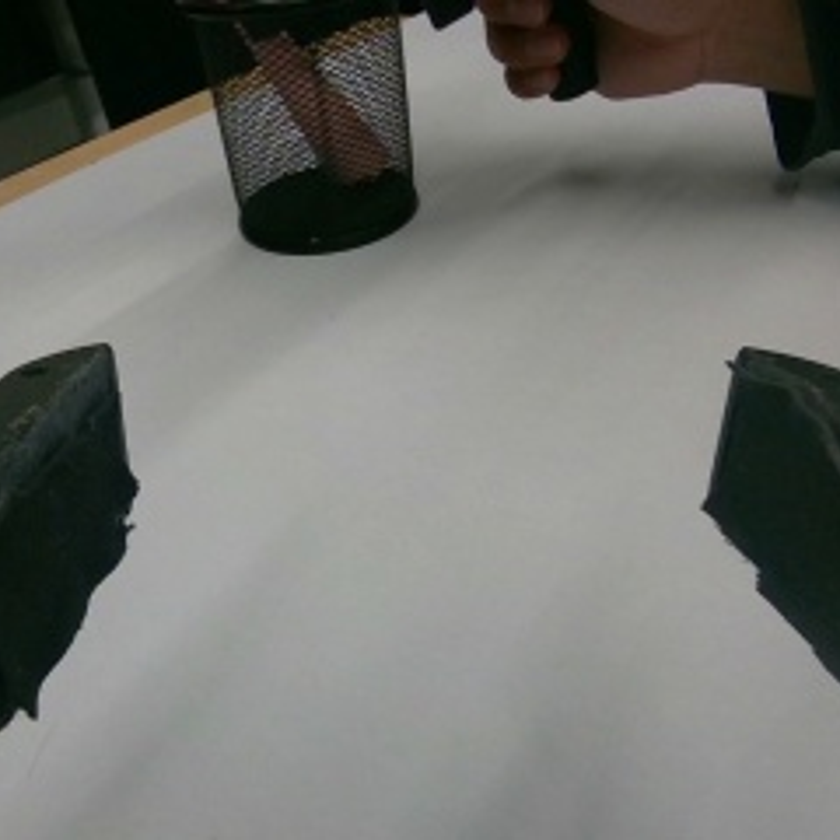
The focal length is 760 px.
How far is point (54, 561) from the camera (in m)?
0.083
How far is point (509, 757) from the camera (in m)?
0.150
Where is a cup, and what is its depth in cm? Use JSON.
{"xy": [302, 57], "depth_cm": 27.6}
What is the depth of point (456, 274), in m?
0.297
